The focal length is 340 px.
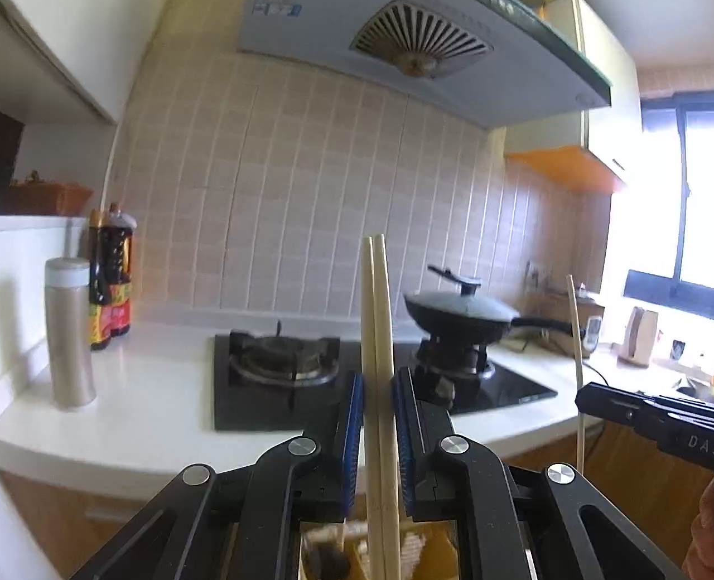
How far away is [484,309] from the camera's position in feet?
2.385

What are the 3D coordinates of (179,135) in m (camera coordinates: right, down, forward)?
(-0.461, -0.393, 0.732)

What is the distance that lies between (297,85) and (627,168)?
116.3 cm

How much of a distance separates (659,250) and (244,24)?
1830 millimetres

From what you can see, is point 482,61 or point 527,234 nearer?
point 482,61

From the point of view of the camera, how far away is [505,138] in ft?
3.613

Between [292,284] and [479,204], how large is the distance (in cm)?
68.3

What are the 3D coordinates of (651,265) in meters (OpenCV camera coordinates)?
(1.385, -0.124, 1.175)

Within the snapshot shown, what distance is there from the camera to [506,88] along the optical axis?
2.543 feet

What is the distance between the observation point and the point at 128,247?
652 millimetres

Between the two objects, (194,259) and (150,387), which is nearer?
(150,387)

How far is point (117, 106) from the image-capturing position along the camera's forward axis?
0.599 m

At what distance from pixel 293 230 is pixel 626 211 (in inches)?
57.47

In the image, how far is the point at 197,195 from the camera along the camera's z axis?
0.783 meters

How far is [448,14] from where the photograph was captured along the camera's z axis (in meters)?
0.529

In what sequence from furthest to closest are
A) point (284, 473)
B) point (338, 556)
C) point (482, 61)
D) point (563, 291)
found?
1. point (563, 291)
2. point (482, 61)
3. point (338, 556)
4. point (284, 473)

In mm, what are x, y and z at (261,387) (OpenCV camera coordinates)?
(-163, 163, 550)

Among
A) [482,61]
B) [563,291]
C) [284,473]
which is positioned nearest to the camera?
[284,473]

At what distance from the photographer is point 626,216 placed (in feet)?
3.961

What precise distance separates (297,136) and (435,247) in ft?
1.788

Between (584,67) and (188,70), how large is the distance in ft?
3.293

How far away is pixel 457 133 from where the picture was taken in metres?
1.024

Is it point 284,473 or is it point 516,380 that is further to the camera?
point 516,380
